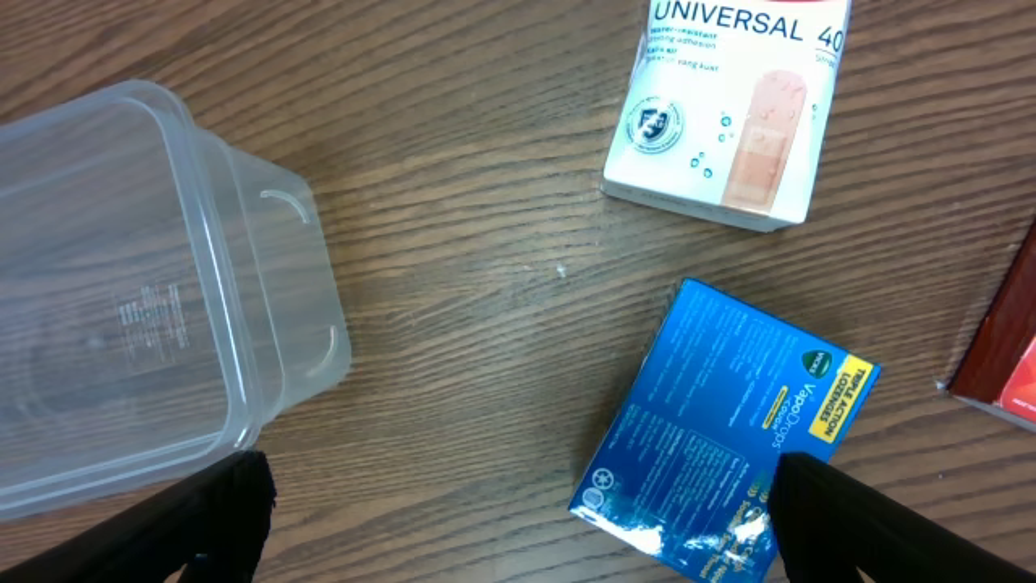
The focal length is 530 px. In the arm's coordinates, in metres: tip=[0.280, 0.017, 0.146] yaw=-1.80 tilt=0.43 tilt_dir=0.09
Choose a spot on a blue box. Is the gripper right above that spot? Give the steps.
Blue box: at (750, 391)
Where the gripper would land: (561, 356)
Gap right in the picture ≈ 0.077 m
Gap up in the picture ≈ -0.007 m
Picture right, in the arm's axes = (cos(yaw), sin(yaw)) = (cos(-1.80), sin(-1.80)) = (-0.227, -0.974)
Picture up, in the arm's axes = (-sin(yaw), cos(yaw)) = (0.974, -0.227)
Move = gap right × picture right + gap up × picture up = 0.077 × (-0.227, -0.974) + (-0.007) × (0.974, -0.227) = (-0.024, -0.073) m
New position = tip + move = (0.280, 0.017) + (-0.024, -0.073) = (0.256, -0.056) m
Distance to move = √((-0.024)² + (-0.073)²) = 0.077 m
Lined up (within 0.02 m)? 0.077 ≥ 0.02, so no
